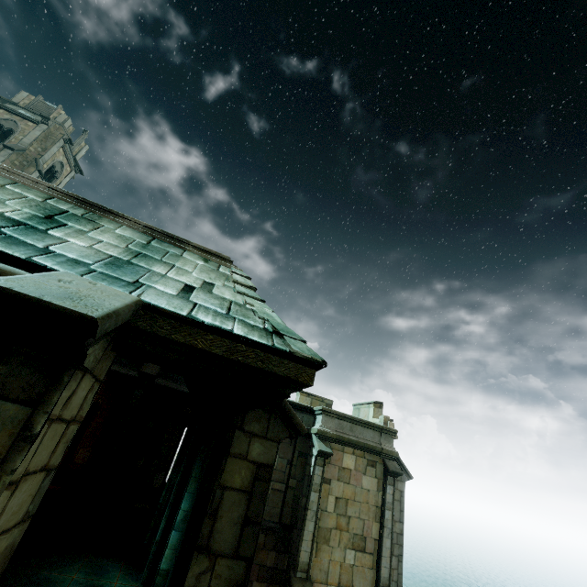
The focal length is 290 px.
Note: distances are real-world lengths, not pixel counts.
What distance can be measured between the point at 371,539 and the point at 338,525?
163cm

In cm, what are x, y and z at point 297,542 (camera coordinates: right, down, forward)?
(16, 979, 1154)

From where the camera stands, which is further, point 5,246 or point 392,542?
point 392,542

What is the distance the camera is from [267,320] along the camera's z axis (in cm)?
347

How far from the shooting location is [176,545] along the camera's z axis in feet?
20.1

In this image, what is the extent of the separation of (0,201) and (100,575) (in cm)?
963

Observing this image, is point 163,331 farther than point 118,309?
Yes

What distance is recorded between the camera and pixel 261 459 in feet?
14.2

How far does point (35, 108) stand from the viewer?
96.0ft

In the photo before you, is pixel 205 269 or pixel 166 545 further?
pixel 166 545

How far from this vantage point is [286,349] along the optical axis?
3.02m

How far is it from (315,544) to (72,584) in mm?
8367

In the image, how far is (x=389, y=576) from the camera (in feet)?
39.7

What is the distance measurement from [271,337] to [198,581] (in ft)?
10.3

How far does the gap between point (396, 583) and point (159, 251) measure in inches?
639

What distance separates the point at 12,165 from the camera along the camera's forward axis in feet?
84.6

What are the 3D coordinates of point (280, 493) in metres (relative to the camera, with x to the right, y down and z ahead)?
(-0.59, 8.83, 12.94)

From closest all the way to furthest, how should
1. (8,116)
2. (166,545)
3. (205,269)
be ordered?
(205,269)
(166,545)
(8,116)

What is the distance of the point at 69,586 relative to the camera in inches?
270

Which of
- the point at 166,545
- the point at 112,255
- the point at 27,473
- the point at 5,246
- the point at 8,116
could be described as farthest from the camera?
the point at 8,116

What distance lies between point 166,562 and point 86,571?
12.3 ft

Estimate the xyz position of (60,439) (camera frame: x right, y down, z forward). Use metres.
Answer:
(-1.85, 1.16, 2.32)

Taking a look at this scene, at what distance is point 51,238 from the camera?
306 cm
